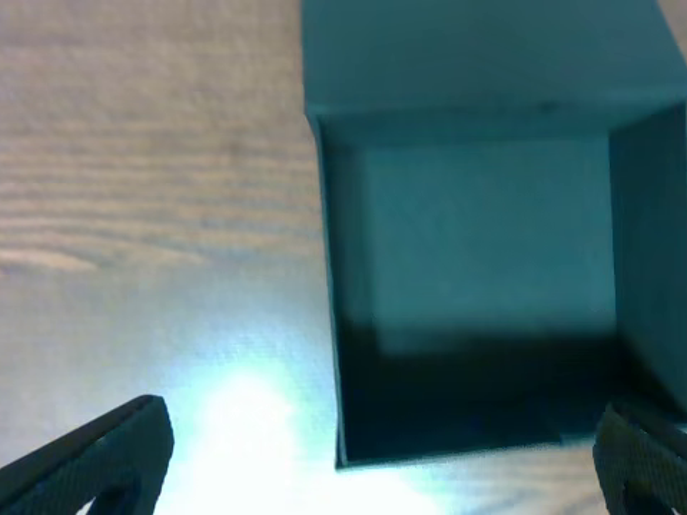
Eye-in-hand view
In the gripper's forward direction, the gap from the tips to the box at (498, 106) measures 172mm.
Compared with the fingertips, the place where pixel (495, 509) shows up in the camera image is lower.
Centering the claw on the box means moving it 60mm right and 38mm up.
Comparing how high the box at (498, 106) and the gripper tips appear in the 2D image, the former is higher.
